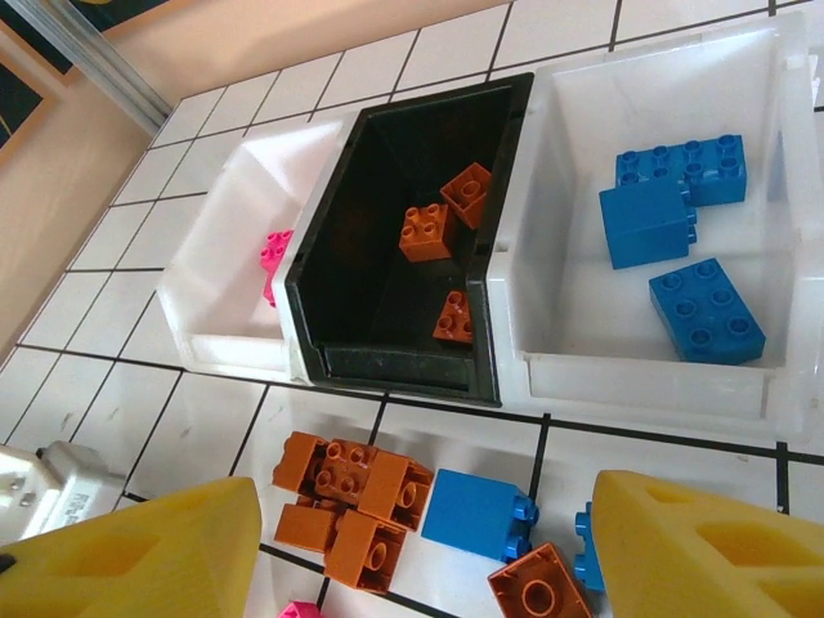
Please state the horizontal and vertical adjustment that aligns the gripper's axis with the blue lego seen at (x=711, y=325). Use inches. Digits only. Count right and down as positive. +5.2, +1.3
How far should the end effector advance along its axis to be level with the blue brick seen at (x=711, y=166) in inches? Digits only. 8.2
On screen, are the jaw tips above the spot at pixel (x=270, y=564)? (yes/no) yes
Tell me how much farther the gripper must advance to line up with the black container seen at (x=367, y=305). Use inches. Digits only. 9.3
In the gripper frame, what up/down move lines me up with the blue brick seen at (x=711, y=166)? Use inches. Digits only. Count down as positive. -0.9
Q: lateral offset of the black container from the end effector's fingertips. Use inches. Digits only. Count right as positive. -1.3
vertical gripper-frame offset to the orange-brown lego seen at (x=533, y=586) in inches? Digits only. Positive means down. +4.8
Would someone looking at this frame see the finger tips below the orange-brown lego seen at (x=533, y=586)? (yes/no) no
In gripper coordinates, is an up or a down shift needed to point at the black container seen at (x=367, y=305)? down
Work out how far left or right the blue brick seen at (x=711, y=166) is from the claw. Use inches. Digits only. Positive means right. +6.2
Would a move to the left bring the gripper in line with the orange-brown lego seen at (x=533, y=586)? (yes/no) no
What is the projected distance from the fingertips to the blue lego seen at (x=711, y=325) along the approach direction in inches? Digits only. 5.3
